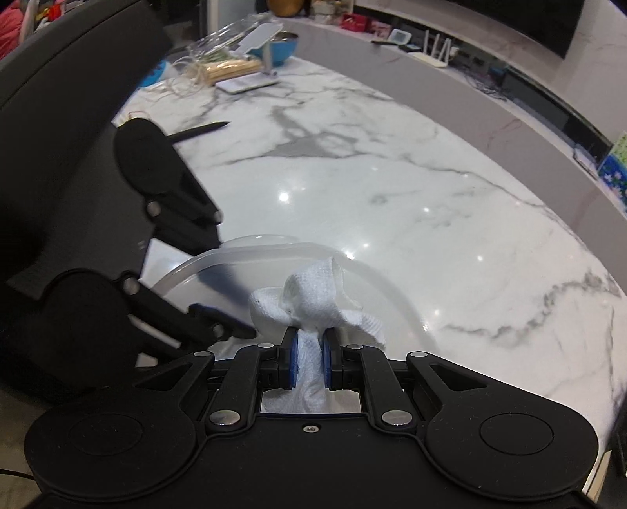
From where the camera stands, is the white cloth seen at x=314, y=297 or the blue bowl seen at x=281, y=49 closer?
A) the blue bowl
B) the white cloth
B
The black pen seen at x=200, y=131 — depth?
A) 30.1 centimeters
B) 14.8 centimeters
A
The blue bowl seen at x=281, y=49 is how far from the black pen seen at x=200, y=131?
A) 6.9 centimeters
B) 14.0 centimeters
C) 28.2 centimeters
C
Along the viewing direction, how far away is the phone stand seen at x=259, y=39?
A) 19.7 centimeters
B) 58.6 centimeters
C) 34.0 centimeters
C
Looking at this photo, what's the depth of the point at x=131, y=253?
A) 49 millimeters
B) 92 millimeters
B
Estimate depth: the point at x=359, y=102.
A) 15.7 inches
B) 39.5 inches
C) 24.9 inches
A
